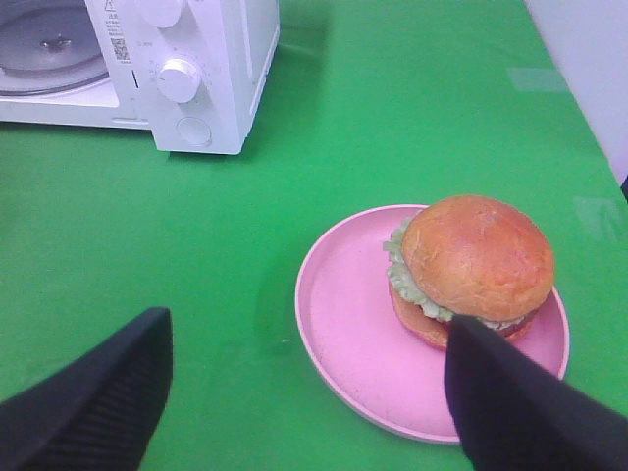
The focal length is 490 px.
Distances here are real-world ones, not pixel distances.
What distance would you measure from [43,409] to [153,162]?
0.496 metres

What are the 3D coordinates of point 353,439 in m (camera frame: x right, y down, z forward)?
(0.027, 0.154, 0.343)

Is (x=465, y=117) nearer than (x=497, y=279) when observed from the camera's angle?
No

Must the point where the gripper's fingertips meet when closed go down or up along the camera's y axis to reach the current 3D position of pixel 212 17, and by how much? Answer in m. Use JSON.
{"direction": "up", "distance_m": 0.199}

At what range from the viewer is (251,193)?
505 mm

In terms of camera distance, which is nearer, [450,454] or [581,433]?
[581,433]

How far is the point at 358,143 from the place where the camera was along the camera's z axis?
22.05 inches

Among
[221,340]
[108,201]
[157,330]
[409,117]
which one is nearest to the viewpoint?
[157,330]

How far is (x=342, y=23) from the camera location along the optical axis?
0.757 meters

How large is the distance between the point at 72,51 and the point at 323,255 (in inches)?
15.80

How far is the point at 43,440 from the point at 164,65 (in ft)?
1.425

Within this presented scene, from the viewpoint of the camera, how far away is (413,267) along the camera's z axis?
35.1 cm

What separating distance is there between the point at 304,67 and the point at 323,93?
67 mm

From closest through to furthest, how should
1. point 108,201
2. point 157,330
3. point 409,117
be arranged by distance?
point 157,330
point 108,201
point 409,117

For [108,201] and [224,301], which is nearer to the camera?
[224,301]

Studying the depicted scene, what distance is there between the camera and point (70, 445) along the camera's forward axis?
0.065 metres

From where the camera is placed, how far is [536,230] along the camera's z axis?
34.3 cm

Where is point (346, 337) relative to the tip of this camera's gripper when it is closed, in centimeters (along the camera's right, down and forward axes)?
(2.6, 6.4, 27.0)

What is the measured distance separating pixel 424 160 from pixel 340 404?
0.289 metres

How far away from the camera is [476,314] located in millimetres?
328

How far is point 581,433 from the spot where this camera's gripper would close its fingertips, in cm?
6.2

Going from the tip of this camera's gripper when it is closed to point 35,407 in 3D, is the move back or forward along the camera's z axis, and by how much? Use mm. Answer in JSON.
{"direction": "back", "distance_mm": 49}

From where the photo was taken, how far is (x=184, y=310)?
0.411m

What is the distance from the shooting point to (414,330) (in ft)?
1.218

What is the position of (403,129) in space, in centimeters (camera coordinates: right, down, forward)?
(10.5, -10.4, 57.9)

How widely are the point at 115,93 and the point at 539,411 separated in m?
0.531

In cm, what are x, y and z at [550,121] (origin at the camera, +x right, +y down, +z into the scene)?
(28.2, -11.5, 59.1)
